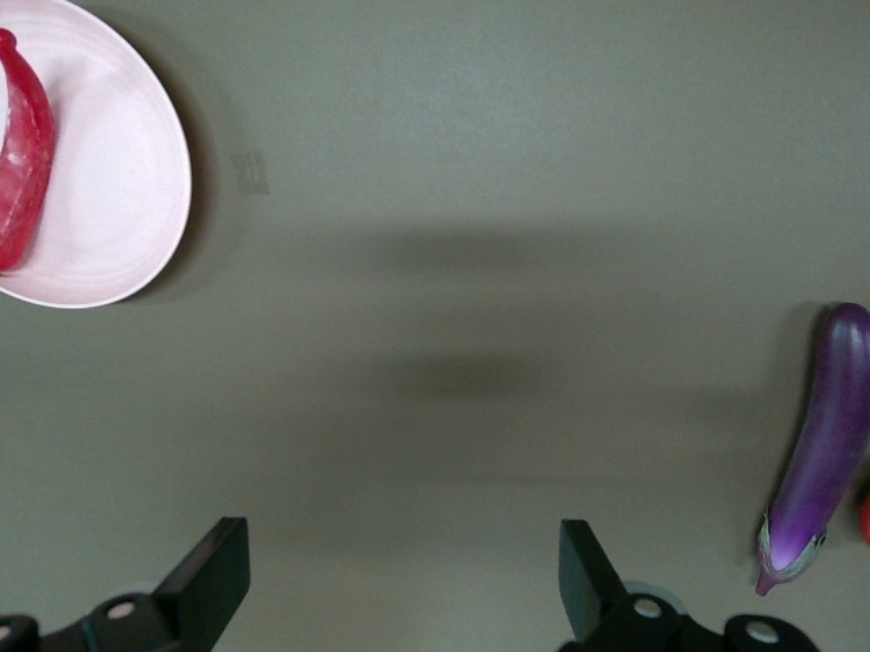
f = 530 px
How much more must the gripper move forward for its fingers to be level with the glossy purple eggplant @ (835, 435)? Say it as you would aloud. Twenty-one centimetres
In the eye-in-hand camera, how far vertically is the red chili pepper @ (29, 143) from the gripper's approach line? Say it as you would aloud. Up by seventeen centimetres
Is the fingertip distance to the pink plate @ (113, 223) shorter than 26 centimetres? No
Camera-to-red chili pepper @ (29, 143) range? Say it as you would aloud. Thirty-four centimetres
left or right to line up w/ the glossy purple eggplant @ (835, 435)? Right
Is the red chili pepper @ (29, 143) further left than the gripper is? Yes
